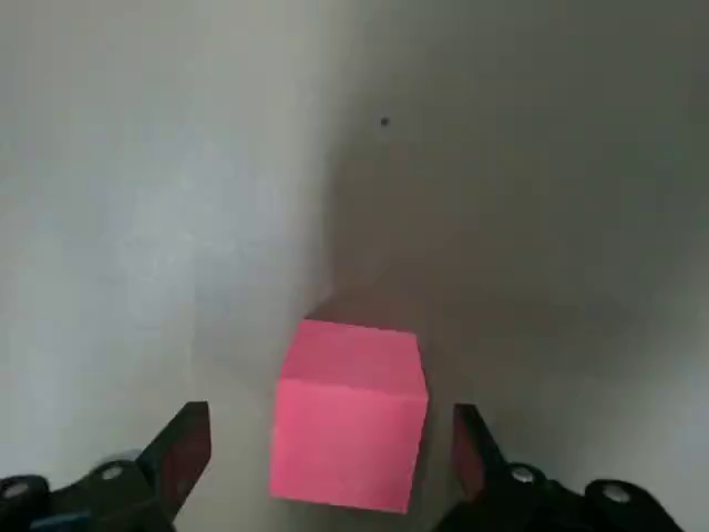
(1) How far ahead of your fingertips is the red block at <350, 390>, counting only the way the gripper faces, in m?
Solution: 0.011 metres
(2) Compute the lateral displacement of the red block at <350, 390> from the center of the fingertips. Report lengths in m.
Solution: right: 0.006 metres
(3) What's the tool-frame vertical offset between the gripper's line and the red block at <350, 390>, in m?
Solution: up: 0.003 metres
